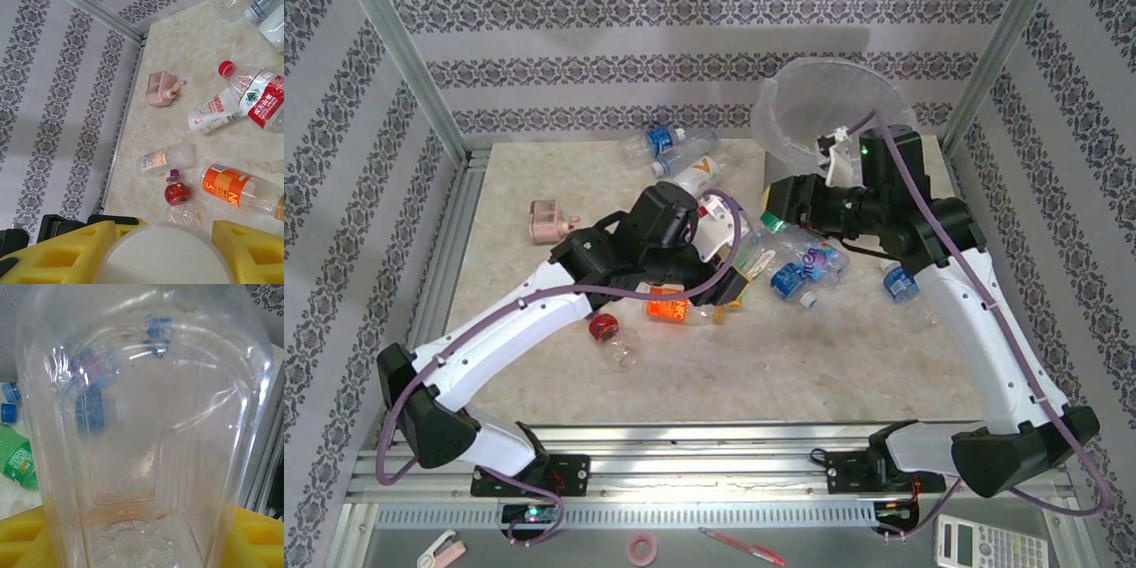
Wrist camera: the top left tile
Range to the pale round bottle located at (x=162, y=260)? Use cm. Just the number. 6.4
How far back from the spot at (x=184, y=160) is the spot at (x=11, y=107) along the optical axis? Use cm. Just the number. 17.0
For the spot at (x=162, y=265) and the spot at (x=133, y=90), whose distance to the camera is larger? spot at (x=133, y=90)
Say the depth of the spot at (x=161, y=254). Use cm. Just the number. 6.5
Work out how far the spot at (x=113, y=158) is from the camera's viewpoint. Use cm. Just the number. 84.8
